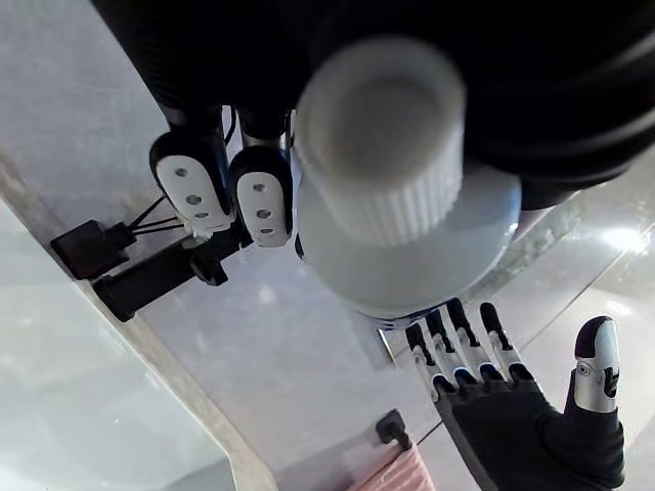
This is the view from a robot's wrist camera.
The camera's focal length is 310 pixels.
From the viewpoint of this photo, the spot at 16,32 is 28 cm away.
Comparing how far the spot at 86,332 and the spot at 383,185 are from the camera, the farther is the spot at 86,332.
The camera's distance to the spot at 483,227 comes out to 6 cm.
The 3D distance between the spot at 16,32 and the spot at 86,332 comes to 29 cm.
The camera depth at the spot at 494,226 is 6 cm.
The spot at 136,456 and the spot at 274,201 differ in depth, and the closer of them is the spot at 274,201.
